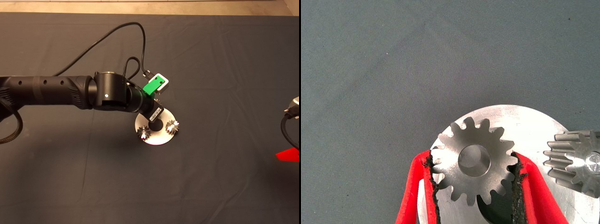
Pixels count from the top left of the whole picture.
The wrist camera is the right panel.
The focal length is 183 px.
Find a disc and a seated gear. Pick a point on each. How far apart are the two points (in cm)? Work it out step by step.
Disc: pixel (520, 124), depth ~ 13.8 cm
Seated gear: pixel (579, 161), depth ~ 10.9 cm
Gap in the image plane ~ 3.3 cm
Depth gap = 13.8 - 10.9 = 2.9 cm
Total distance = sqrt(gap in the image plane**2 + depth gap**2) = sqrt(3.3**2 + 2.9**2) = 4.4 cm
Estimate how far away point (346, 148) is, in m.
0.139
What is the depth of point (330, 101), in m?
0.144
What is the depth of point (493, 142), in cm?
8.7
